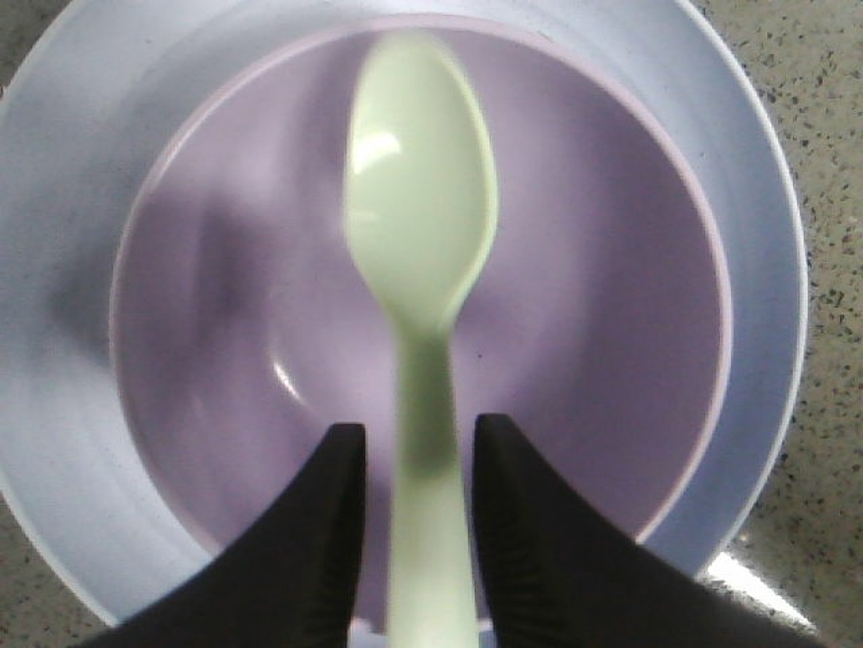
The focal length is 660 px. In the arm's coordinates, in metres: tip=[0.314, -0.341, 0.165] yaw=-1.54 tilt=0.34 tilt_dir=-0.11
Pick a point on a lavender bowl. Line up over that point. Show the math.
Lavender bowl: pixel (250, 338)
Where the gripper would land: (417, 460)
Offset right in the picture: about -0.042 m
Offset up in the picture: about 0.014 m
Picture right, in the arm's axes = (cos(yaw), sin(yaw)) = (cos(-1.54), sin(-1.54)) = (0.031, -1.000)
Picture up, in the arm's axes = (-sin(yaw), cos(yaw)) = (1.000, 0.031)
Move = offset right * picture right + offset up * picture up = -0.042 * (0.031, -1.000) + 0.014 * (1.000, 0.031) = (0.013, 0.042) m
Target = tip + move = (0.314, -0.341) + (0.013, 0.042) = (0.327, -0.299) m
Length of the move = sqrt(0.013^2 + 0.042^2) = 0.044 m
Lined up before moving (within 0.02 m)? 0.044 >= 0.02, so no
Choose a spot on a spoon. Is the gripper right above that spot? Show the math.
Spoon: pixel (421, 182)
Where the gripper would land: (417, 460)
Offset right in the picture: about 0.003 m
Offset up in the picture: about 0.054 m
Picture right, in the arm's axes = (cos(yaw), sin(yaw)) = (cos(-1.54), sin(-1.54)) = (0.031, -1.000)
Picture up, in the arm's axes = (-sin(yaw), cos(yaw)) = (1.000, 0.031)
Move = offset right * picture right + offset up * picture up = 0.003 * (0.031, -1.000) + 0.054 * (1.000, 0.031) = (0.054, -0.001) m
Target = tip + move = (0.314, -0.341) + (0.054, -0.001) = (0.368, -0.342) m
Length of the move = sqrt(0.054^2 + (-0.001)^2) = 0.054 m
Lined up (within 0.02 m)? 0.054 >= 0.02, so no
